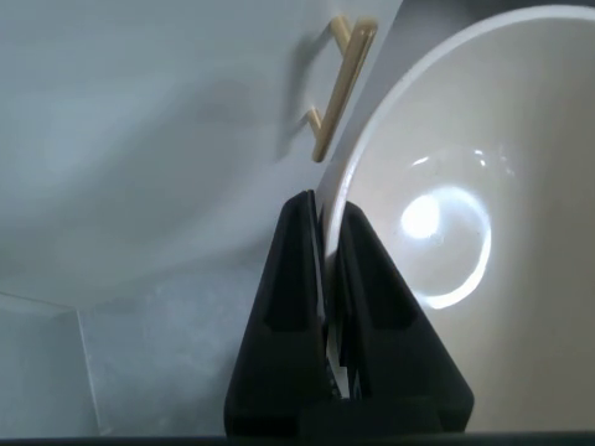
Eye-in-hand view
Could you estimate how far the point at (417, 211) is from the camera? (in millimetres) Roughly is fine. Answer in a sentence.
The camera is 161 mm from the point at (417, 211).

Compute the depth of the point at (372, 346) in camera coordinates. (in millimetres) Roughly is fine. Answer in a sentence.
The depth is 75 mm.

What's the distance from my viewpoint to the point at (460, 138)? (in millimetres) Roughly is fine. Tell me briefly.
Maybe 154 mm.

